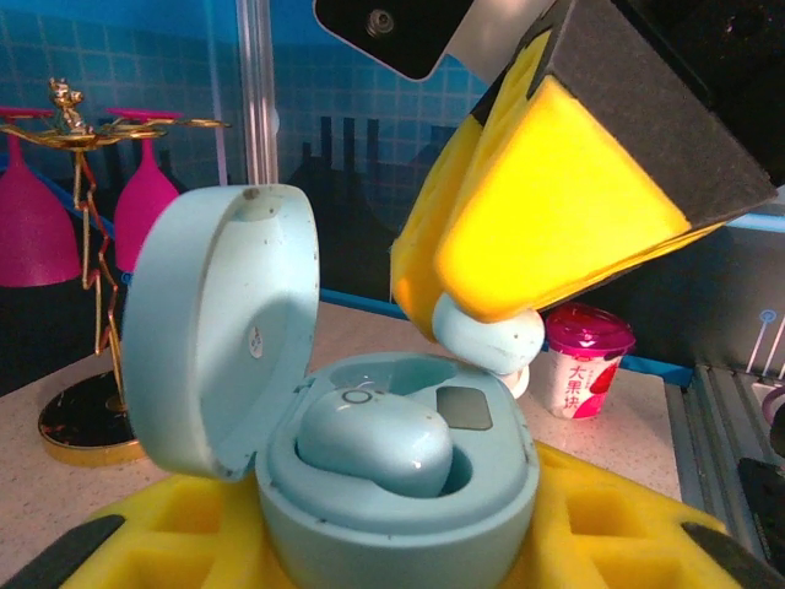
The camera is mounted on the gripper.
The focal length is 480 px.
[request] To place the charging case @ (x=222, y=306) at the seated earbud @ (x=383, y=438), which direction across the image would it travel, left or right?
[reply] right
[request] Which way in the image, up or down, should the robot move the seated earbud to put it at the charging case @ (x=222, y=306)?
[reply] up
